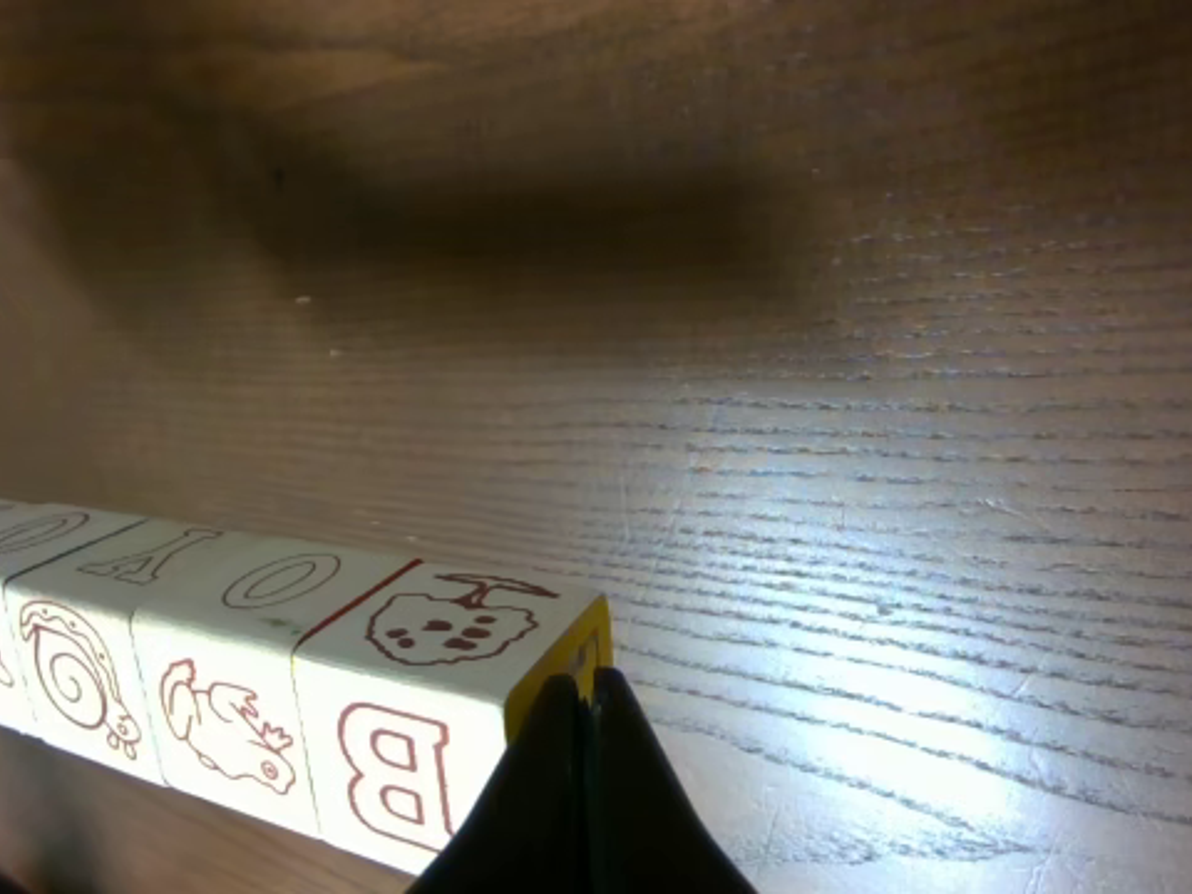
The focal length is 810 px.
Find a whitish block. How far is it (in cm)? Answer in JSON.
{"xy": [423, 671], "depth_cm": 9.8}
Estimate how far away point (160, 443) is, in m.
0.276
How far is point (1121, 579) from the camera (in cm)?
15.0
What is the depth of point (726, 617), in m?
0.191
